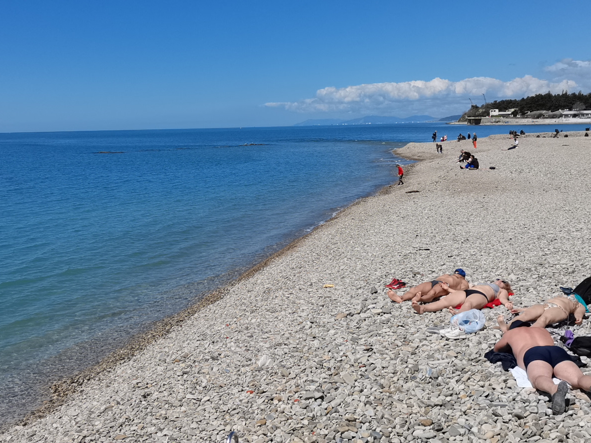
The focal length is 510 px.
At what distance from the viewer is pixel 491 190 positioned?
28.0 m

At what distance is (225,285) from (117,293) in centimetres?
345

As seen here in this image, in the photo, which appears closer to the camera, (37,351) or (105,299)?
(37,351)

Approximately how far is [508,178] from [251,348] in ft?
87.0

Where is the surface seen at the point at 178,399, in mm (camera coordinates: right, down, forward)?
(-1947, 2944, 8264)

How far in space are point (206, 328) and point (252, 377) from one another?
137 inches

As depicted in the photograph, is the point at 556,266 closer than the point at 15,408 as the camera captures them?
No

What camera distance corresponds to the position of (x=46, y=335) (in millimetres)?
12546

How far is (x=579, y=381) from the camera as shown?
6.61 meters

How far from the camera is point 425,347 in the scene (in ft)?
27.9

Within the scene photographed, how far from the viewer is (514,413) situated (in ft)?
20.9

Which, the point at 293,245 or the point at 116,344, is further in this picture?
the point at 293,245

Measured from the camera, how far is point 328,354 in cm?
873

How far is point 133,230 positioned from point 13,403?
52.9 feet

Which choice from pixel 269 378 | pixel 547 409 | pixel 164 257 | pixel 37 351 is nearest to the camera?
pixel 547 409

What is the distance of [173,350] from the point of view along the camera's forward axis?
35.0 ft

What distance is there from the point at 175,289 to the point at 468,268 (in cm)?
877

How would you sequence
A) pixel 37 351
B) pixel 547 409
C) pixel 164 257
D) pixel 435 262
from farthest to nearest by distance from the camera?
pixel 164 257, pixel 435 262, pixel 37 351, pixel 547 409

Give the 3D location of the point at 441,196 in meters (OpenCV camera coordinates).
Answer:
(7.52, -1.29, 27.26)

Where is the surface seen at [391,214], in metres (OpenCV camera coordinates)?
(4.28, -0.31, 23.54)

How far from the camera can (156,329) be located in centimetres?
1282

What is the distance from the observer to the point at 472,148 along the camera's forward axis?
63.1 m

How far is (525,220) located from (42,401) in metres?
16.9
